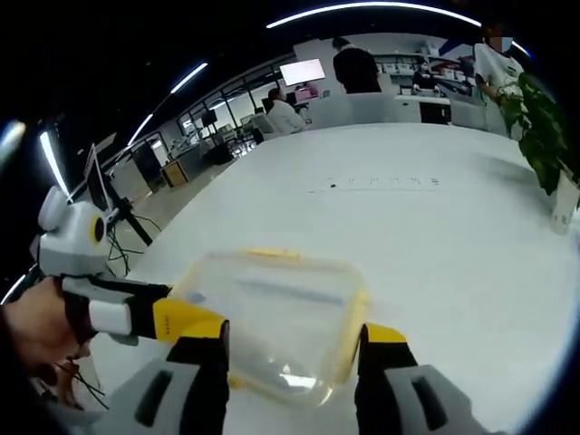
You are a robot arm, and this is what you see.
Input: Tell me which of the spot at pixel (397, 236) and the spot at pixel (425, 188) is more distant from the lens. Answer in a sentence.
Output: I'd go with the spot at pixel (425, 188).
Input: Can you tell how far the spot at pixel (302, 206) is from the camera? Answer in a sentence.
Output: I'd estimate 346 millimetres.
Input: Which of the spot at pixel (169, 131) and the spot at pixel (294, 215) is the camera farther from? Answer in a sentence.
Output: The more distant is the spot at pixel (169, 131).
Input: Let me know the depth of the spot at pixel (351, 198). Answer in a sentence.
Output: Its depth is about 320 millimetres.
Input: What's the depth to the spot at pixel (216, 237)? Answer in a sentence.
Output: I'd say 361 millimetres.
